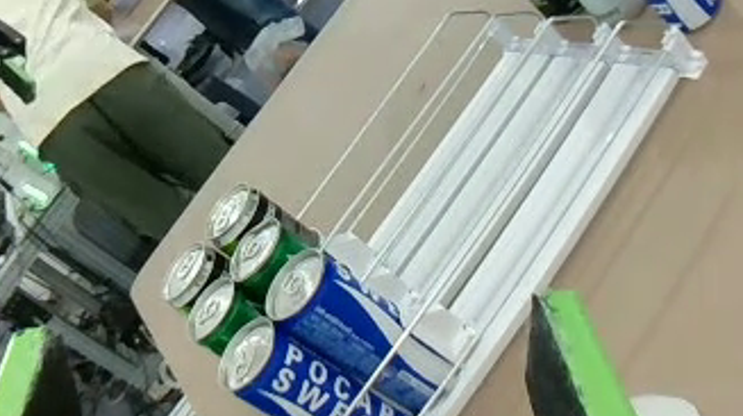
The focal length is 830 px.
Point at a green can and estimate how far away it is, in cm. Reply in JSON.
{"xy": [221, 312], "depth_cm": 54.9}
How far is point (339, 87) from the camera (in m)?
1.02
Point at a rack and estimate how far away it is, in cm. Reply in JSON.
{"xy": [519, 114], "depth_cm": 67.6}
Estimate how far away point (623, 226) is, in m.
0.52
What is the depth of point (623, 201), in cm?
53.2
